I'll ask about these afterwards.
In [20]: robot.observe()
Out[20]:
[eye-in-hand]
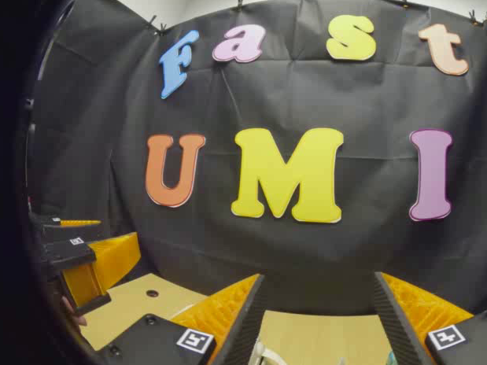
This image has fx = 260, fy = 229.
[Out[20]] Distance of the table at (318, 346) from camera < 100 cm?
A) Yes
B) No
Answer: A)
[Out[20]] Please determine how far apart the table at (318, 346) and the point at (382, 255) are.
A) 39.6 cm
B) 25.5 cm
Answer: A)
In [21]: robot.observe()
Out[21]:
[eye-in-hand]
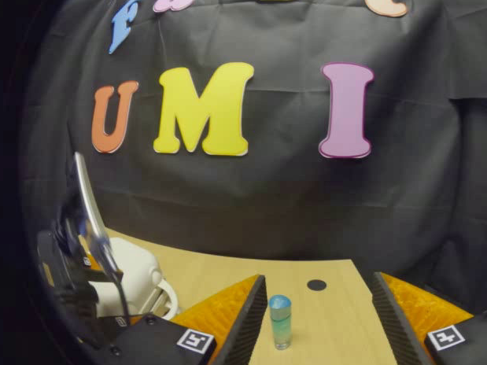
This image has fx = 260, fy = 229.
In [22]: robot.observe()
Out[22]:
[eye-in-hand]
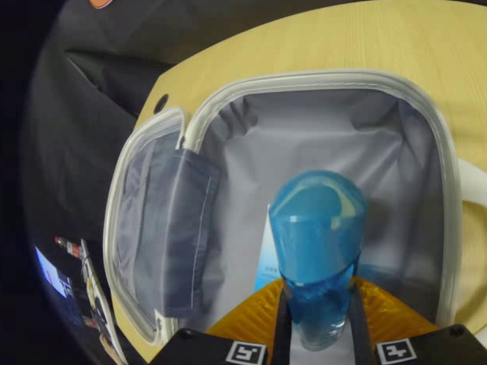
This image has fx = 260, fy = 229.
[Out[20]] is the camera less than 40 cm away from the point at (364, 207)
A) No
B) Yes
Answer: A)
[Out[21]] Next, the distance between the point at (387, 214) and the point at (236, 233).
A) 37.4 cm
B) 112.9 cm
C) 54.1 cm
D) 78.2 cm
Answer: C)
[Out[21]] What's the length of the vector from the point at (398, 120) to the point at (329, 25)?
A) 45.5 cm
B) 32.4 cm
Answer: A)
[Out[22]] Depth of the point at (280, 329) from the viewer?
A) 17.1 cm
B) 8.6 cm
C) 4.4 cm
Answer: B)
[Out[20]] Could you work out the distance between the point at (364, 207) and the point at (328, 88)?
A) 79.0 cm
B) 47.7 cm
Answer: B)
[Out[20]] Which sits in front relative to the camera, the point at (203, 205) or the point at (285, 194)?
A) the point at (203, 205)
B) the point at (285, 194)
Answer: B)
